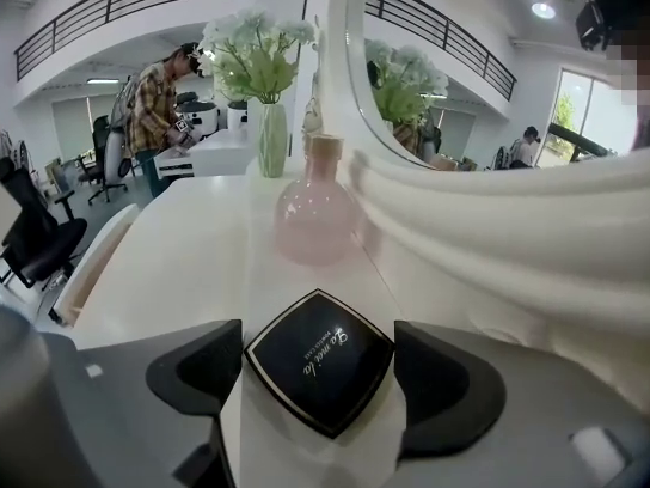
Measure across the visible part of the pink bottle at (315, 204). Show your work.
Real span ≈ 11.3 cm
Edge pixels: (315, 134), (315, 264)
Apparent span = 264 − 134 = 130 px
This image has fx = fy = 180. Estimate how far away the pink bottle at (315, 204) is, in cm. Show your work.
Distance from the camera = focal length × real span ÷ apparent span = 180 × 11.3 ÷ 130 = 15.6 cm
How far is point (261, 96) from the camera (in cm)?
25.3
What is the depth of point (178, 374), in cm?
4.5
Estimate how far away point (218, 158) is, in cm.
96.3
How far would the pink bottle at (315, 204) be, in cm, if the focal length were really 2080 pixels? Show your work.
Distance from the camera = focal length × real span ÷ apparent span = 2080 × 11.3 ÷ 130 = 180.8 cm
